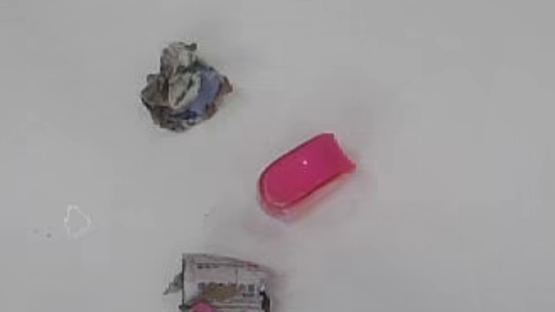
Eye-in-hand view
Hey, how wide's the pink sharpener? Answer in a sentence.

The real width of the pink sharpener is roughly 2.1 cm.

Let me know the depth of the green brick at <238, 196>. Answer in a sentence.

I can't find the green brick in this picture.

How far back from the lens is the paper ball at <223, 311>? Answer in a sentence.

The distance between the camera and the paper ball at <223, 311> comes out to 31.5 cm.

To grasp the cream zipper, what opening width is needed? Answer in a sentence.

I can't spot any cream zipper.

